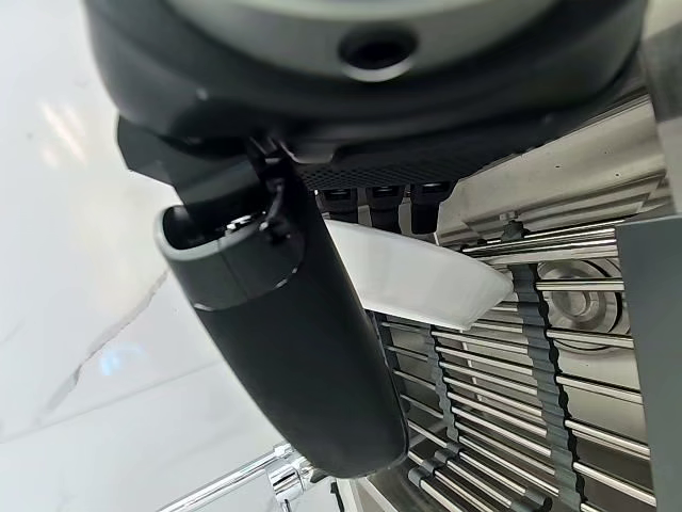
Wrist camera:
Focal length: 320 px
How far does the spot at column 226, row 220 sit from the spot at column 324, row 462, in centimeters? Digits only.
6.6
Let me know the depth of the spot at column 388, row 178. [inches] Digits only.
3.1
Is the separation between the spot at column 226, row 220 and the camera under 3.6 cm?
No.
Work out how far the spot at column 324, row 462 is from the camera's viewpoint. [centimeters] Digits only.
8.3
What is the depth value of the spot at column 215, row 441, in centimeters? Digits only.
43.7
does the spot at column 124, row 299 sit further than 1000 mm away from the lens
No.
